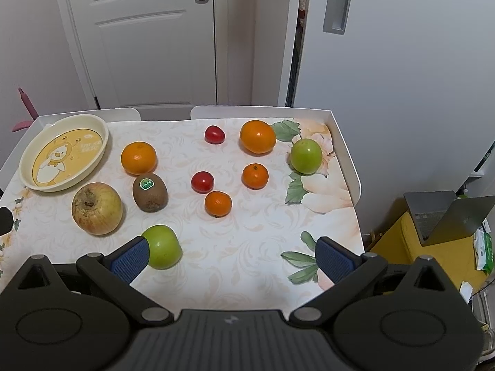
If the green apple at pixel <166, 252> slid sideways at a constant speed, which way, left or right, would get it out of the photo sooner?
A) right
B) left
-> B) left
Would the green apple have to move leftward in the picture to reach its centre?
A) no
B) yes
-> A) no
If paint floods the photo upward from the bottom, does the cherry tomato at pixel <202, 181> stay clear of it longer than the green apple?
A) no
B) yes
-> B) yes
